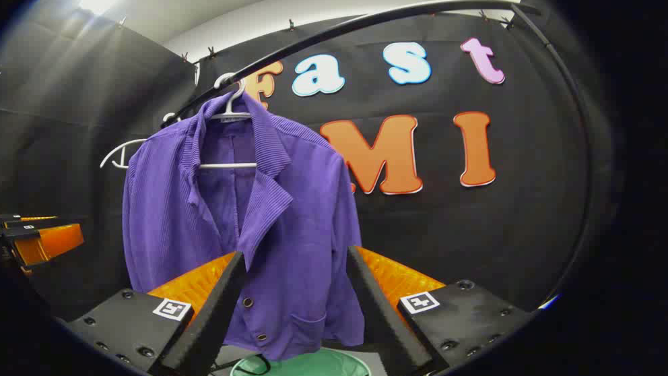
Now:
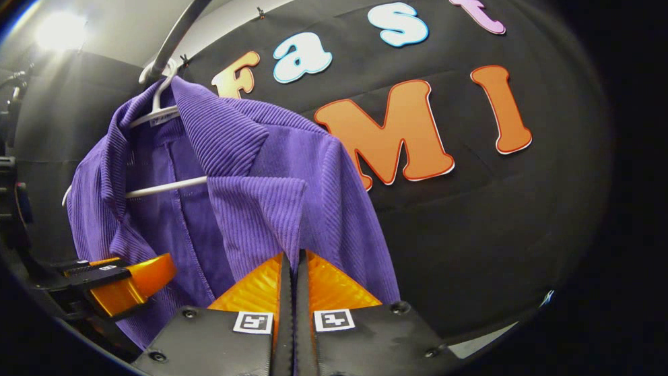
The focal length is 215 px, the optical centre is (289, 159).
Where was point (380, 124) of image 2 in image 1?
[370, 146]
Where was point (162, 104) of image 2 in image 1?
[233, 109]
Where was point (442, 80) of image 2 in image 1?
[427, 119]
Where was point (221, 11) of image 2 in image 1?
[253, 9]
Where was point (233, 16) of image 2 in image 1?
[264, 20]
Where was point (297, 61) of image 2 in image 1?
[314, 79]
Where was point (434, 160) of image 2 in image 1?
[407, 181]
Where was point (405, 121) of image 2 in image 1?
[390, 147]
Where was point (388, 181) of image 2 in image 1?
[367, 191]
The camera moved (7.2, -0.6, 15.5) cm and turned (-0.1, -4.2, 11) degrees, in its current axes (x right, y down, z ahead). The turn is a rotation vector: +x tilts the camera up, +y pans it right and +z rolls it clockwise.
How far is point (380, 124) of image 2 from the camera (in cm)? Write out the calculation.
Same point in image 1: (370, 146)
Lens distortion: too large to triangulate
Estimated depth ≈ 60.5 cm
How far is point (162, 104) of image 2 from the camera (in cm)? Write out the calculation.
Same point in image 1: (233, 109)
Lens distortion: too large to triangulate
Estimated depth ≈ 24.2 cm
